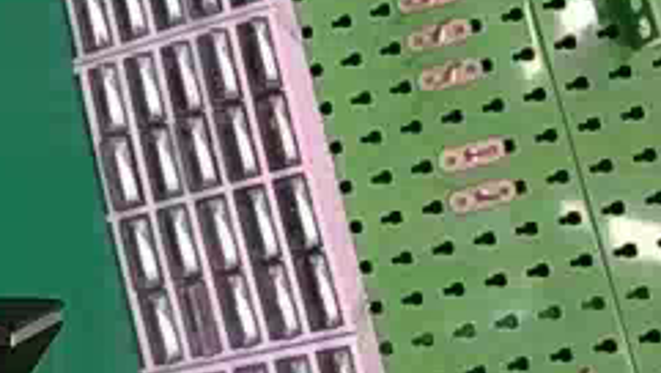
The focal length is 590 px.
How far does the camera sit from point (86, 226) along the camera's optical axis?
57.1cm

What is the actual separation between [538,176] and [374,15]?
0.909ft

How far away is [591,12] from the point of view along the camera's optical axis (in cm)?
68.0

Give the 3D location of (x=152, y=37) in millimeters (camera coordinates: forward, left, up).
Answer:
(599, 184, 155)

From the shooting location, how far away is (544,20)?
68.9cm

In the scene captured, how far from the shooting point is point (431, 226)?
0.716 meters

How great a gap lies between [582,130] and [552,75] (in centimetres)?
7.3

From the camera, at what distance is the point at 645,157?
2.255 feet

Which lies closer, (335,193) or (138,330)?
(138,330)

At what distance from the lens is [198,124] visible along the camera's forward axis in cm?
59.3

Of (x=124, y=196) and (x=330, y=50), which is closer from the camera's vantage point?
(x=124, y=196)

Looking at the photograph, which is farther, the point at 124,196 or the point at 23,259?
the point at 124,196

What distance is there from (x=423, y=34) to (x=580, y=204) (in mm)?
271

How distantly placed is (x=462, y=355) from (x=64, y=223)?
0.464m

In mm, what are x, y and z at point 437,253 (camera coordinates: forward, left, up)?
(722, -128, -80)

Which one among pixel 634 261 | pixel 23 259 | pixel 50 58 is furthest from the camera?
pixel 634 261

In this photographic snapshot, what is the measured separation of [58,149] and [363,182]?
34.4 centimetres

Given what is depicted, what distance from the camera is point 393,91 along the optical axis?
2.360 ft

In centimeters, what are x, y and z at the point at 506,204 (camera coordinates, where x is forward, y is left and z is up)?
(70.2, -20.6, -2.0)

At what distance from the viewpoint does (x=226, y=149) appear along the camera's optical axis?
1.940 ft

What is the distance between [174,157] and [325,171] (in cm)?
16.6

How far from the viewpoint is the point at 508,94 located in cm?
69.7

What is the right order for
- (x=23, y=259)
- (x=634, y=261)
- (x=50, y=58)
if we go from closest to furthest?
1. (x=23, y=259)
2. (x=50, y=58)
3. (x=634, y=261)
